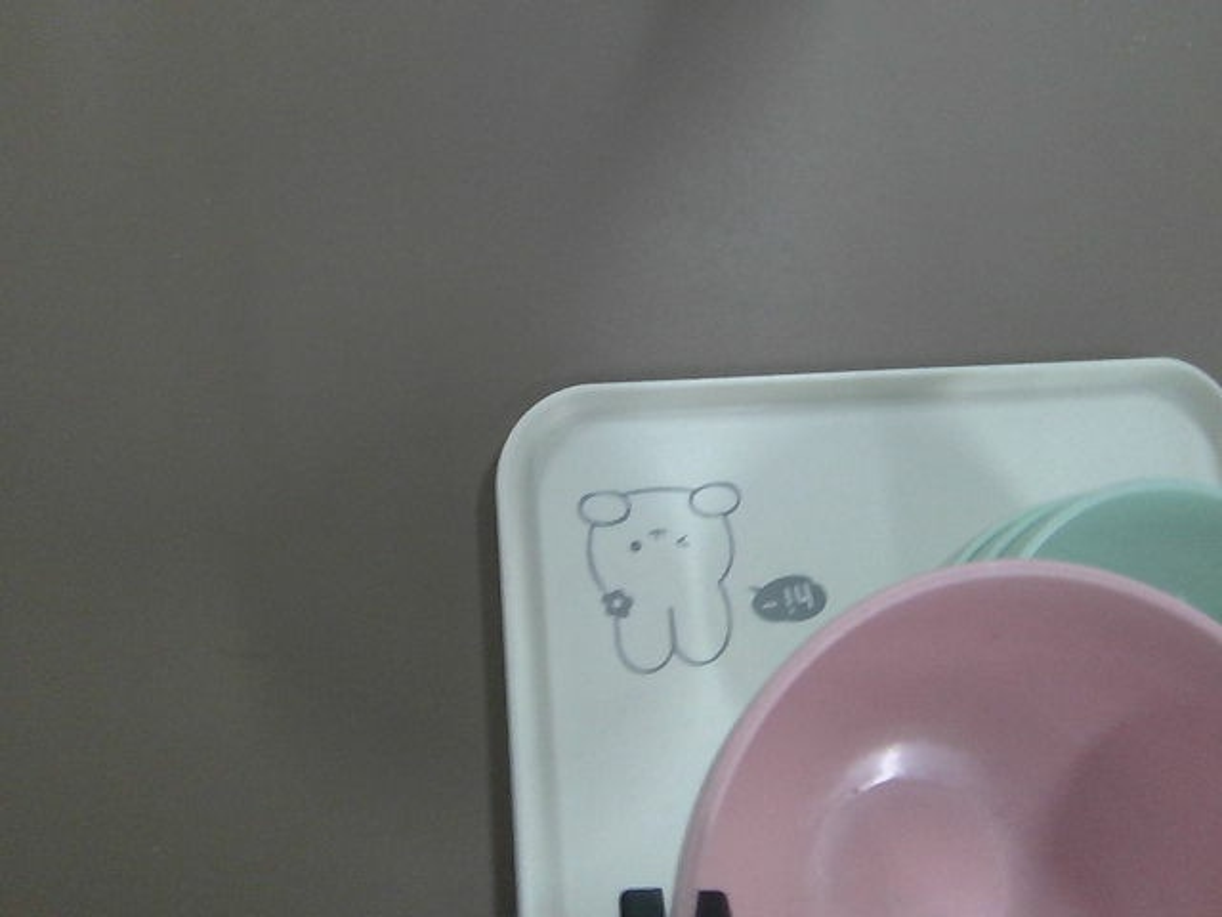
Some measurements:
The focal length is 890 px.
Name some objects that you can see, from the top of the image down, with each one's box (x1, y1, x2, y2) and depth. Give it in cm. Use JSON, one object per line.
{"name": "white tray", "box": [496, 359, 1222, 917], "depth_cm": 31.5}
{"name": "light green bowl", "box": [1002, 481, 1222, 621], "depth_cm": 29.1}

